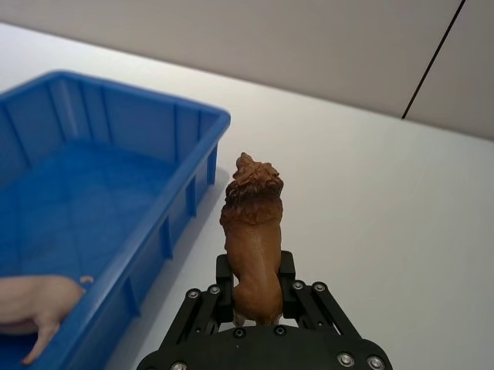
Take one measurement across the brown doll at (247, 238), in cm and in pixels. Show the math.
Physical span ≈ 2.9 cm
Opposite edges: (225, 238), (280, 239)
Span in pixels = sqrt((280 - 225)^2 + (239 - 238)^2) = 55 px
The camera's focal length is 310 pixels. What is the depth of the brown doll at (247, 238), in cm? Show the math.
Distance from the camera = focal length * physical span / span in pixels = 310 * 2.9 / 55 = 16.3 cm
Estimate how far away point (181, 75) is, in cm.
49.8
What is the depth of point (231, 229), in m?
0.159
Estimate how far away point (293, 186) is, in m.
0.324
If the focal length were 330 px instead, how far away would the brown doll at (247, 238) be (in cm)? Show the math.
Distance from the camera = focal length * physical span / span in pixels = 330 * 2.9 / 55 = 17.4 cm
